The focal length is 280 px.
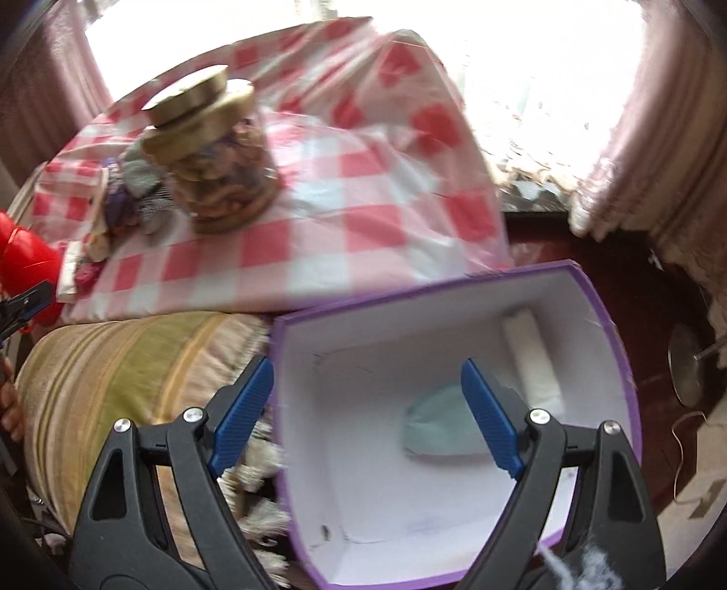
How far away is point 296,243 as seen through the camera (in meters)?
0.272

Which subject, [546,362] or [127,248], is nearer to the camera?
[546,362]

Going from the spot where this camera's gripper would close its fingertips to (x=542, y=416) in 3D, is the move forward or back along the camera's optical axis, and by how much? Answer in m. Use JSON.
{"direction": "back", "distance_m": 0.060}

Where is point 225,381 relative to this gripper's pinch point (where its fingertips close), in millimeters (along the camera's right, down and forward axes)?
(-103, 35, 46)

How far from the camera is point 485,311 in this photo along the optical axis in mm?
291

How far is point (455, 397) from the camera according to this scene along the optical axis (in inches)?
10.29

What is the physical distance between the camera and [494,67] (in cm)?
56.1

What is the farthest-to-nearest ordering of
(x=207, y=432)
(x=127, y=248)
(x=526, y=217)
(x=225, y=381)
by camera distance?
(x=526, y=217) → (x=127, y=248) → (x=225, y=381) → (x=207, y=432)

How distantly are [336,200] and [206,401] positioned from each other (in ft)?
0.767

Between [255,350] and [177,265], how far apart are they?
160mm

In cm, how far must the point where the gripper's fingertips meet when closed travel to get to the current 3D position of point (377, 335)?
16.7

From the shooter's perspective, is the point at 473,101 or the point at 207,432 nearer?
the point at 207,432

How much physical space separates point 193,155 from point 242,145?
5.4 cm

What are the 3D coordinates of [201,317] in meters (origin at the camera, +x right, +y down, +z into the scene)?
(-0.150, 0.031, 0.222)

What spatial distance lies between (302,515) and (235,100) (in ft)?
1.182

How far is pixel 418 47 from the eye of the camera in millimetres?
250

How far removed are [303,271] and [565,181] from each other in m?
1.184

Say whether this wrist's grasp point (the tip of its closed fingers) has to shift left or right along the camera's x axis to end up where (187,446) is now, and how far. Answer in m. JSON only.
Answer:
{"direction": "left", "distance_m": 0.051}

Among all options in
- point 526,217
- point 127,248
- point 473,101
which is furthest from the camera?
point 526,217

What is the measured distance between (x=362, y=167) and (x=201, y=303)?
0.240 metres

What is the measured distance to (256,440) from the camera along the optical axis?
162 millimetres

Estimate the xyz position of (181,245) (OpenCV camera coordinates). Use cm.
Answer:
(-22.6, -4.5, 28.7)

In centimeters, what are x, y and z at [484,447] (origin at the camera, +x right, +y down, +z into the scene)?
(12.0, 16.8, 23.1)

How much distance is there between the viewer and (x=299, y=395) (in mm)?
237

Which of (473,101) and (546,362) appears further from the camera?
(473,101)

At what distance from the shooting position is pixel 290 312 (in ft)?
0.819

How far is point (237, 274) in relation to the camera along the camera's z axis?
260mm
